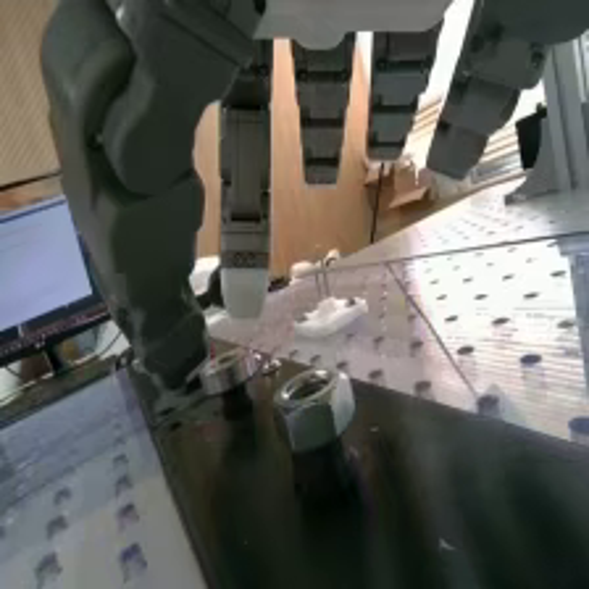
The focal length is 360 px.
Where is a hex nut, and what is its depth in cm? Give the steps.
Position in the image: (314, 408)
Opposite edges: (281, 420), (351, 396)
Apparent span = √((351 - 281)² + (420 - 396)²) = 74 px
True span ≈ 1.8 cm
Distance = focal length · true span / apparent span = 360 · 1.8 / 74 = 8.8 cm
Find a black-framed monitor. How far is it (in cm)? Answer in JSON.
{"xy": [51, 295], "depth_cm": 88.0}
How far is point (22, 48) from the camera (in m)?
2.241
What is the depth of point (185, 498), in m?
0.107
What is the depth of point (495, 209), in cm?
41.7
